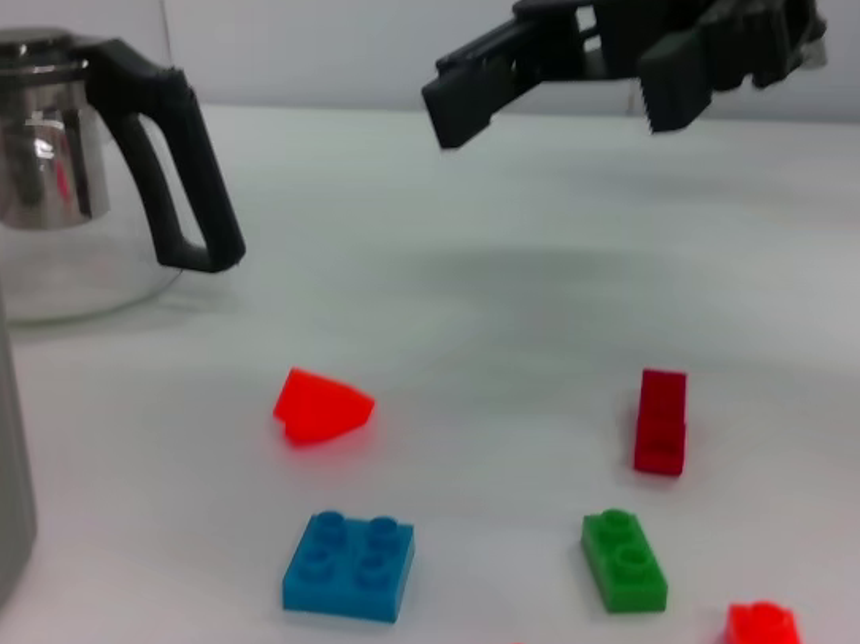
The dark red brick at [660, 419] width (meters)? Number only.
0.016

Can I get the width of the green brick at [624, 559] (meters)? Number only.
0.019

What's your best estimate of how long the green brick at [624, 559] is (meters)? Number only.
0.031

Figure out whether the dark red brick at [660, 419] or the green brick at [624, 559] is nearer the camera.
green brick

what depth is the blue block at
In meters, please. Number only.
0.269

